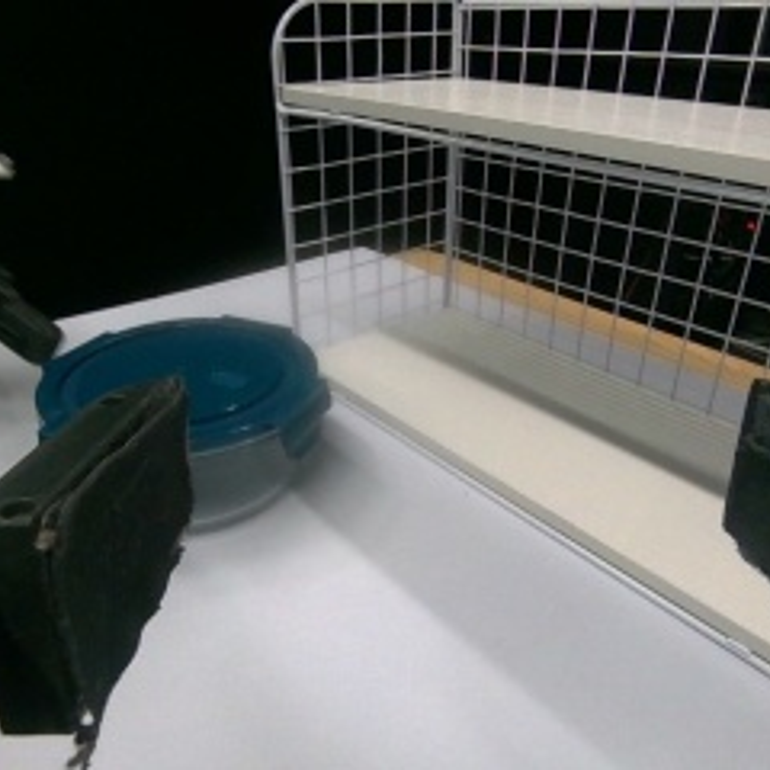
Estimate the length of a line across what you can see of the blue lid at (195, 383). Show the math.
Physical size ≈ 15.3 cm
Endpoints: (43, 379), (325, 388)
Apparent size = √((325 - 43)² + (388 - 379)²) = 282 px
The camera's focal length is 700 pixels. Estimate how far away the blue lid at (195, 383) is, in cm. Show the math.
Distance = focal length × physical size / apparent size = 700 × 15.3 / 282 = 38.0 cm
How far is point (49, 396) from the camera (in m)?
0.366
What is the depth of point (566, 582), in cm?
33.6
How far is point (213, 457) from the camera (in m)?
0.330
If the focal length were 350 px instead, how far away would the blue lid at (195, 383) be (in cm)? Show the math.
Distance = focal length × physical size / apparent size = 350 × 15.3 / 282 = 19.0 cm
